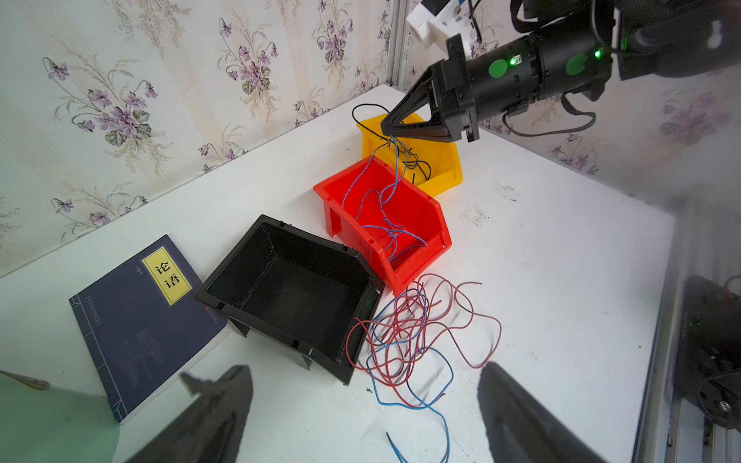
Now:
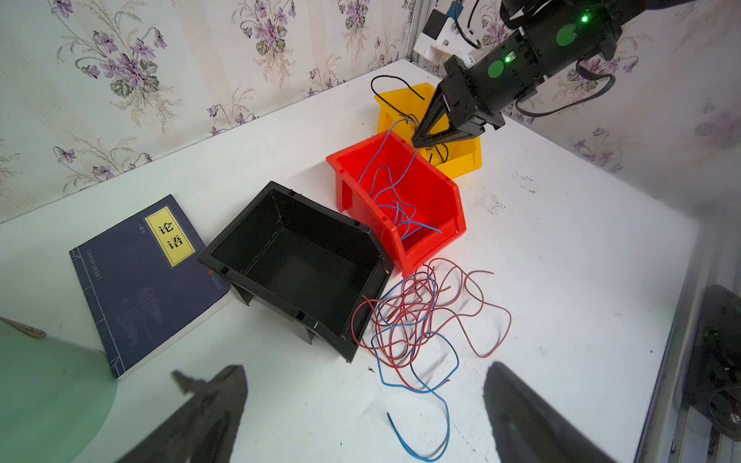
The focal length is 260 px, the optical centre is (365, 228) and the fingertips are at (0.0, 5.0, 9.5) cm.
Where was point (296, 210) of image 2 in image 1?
[287, 240]
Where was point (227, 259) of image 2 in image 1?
[223, 293]
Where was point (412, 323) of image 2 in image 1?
[406, 340]
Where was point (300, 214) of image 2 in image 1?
[291, 244]
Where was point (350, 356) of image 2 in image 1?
[347, 379]
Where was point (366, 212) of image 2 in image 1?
[354, 236]
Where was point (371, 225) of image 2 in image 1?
[359, 248]
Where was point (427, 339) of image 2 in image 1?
[422, 355]
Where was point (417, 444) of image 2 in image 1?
[418, 461]
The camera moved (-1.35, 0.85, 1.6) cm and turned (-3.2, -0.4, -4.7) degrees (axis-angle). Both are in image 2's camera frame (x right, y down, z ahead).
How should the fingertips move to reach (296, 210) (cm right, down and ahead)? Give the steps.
Same point in image 1: (287, 240)
Lens distortion: small
Without the rotation = (287, 240) rotated by (3.2, 0.4, 4.7) degrees = (289, 219)
Shift in y = 219 - 210 = 9 px, too small to triangulate
Depth by eye ≈ 32.8 cm
Right of the camera ≈ -8.7 cm
Down from the camera ≈ -2.1 cm
From the fingertips = (right, down, depth) - fingertips = (-8.7, -2.1, 32.8) - (0.0, 5.0, 9.5) = (-8.7, -7.1, 23.3) cm
Between the fingers? no
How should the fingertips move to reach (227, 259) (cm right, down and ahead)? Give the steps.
Same point in image 1: (223, 293)
Lens distortion: small
Without the rotation = (223, 293) rotated by (3.2, 0.4, 4.7) degrees = (223, 266)
Shift in y = 266 - 259 = 7 px, too small to triangulate
Depth by eye ≈ 29.3 cm
Right of the camera ≈ -15.5 cm
Down from the camera ≈ 3.3 cm
From the fingertips = (right, down, depth) - fingertips = (-15.5, 3.3, 29.3) - (0.0, 5.0, 9.5) = (-15.5, -1.7, 19.8) cm
Between the fingers? no
